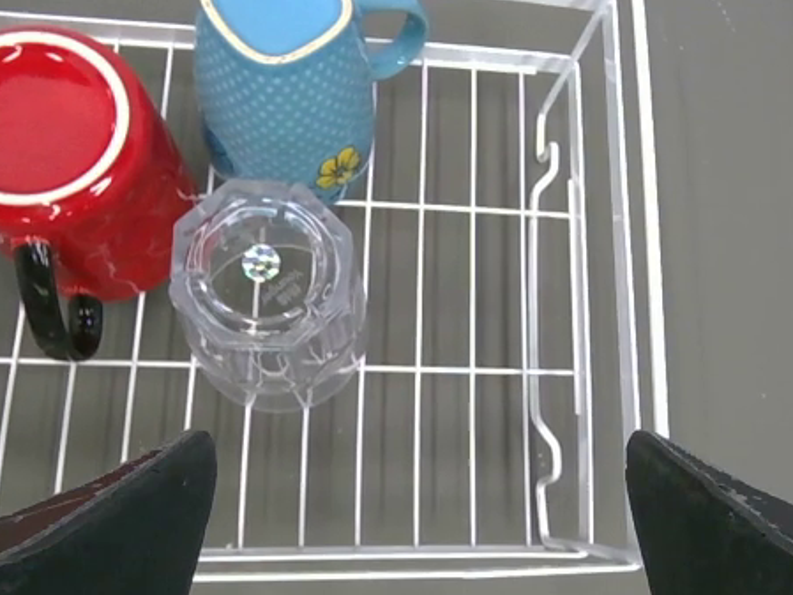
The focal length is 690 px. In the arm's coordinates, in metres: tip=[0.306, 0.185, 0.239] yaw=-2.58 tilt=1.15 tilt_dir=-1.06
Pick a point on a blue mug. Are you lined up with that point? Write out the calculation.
Blue mug: pixel (281, 55)
Spot straight below the gripper: (374, 504)
Gap right in the picture ≈ -0.044 m
Gap up in the picture ≈ 0.147 m
Picture right, in the arm's axes = (cos(yaw), sin(yaw)) = (cos(-2.58), sin(-2.58)) = (-0.846, -0.533)
Picture up, in the arm's axes = (-sin(yaw), cos(yaw)) = (0.533, -0.846)
Move = gap right * picture right + gap up * picture up = -0.044 * (-0.846, -0.533) + 0.147 * (0.533, -0.846) = (0.116, -0.101) m
New position = tip + move = (0.306, 0.185) + (0.116, -0.101) = (0.422, 0.084) m
Length of the move = sqrt(0.116^2 + (-0.101)^2) = 0.154 m
Lined up (within 0.02 m)? 0.154 >= 0.02, so no
